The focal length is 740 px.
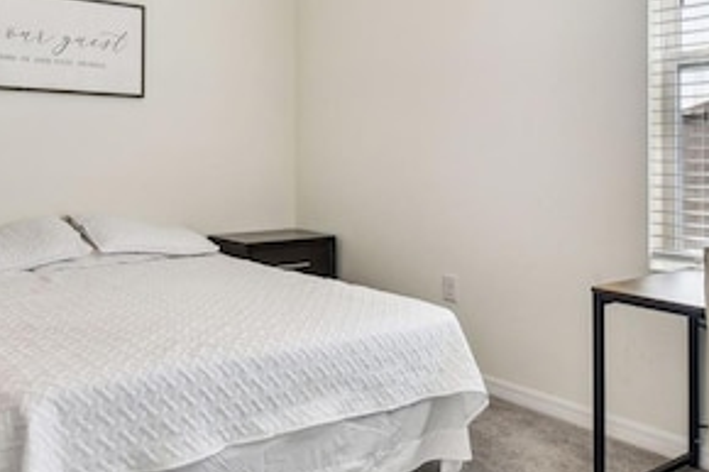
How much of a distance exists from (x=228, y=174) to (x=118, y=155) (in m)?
0.68

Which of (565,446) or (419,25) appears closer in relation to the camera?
(565,446)

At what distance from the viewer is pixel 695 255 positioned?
8.99ft

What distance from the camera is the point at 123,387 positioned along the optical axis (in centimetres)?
178

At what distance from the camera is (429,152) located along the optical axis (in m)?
3.58

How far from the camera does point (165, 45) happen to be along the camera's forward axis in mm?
3823

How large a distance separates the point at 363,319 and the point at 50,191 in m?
1.90

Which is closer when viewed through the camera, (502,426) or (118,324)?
(118,324)

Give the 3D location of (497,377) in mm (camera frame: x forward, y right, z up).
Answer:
(3414, 597, -596)

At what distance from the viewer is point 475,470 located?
2.67 m

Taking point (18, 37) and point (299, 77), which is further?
point (299, 77)

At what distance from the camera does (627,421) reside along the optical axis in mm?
2970

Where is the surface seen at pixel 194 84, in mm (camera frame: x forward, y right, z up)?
(3970, -893, 841)

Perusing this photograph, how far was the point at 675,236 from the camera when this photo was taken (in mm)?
2782

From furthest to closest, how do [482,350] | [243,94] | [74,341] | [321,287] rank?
[243,94]
[482,350]
[321,287]
[74,341]

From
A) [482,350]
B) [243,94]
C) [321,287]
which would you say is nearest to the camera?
[321,287]

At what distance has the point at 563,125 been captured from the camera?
9.92 feet

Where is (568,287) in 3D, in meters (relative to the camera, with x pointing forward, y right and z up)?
(3.10, 0.82, -0.19)

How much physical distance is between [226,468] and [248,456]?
7 centimetres

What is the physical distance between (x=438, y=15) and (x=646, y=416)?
186 cm

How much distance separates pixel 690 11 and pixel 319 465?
1984 mm

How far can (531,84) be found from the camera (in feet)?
10.2

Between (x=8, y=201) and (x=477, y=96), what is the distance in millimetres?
2221
